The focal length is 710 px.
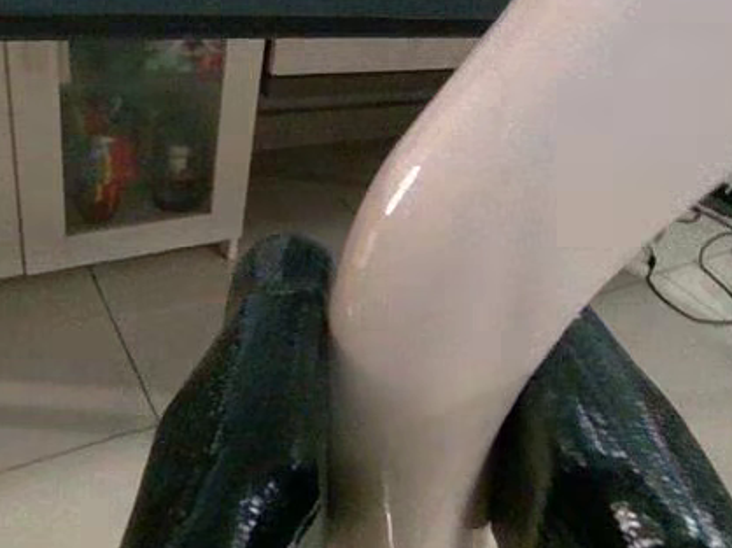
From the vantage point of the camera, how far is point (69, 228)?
3.137ft

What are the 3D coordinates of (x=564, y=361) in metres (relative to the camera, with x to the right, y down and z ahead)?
(0.018, 0.008, 0.067)

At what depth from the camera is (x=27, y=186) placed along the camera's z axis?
0.885m

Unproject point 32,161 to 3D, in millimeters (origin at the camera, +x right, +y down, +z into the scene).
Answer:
(-426, -143, 872)

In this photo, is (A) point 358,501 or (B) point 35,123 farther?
(B) point 35,123

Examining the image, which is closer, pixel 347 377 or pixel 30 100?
pixel 347 377

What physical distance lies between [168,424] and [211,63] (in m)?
0.937

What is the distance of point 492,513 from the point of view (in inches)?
2.93

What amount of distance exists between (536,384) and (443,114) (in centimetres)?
2.6

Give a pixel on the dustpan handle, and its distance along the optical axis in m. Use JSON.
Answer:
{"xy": [596, 133], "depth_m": 0.059}

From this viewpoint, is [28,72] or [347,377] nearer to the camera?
[347,377]

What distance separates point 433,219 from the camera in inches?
2.43

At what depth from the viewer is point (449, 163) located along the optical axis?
6.1 centimetres

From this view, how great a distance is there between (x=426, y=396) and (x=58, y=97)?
903 millimetres

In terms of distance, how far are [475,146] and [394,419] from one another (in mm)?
27

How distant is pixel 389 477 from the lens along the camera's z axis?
0.238 feet

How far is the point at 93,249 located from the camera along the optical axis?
0.988 m

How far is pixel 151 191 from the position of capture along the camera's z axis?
1011 mm
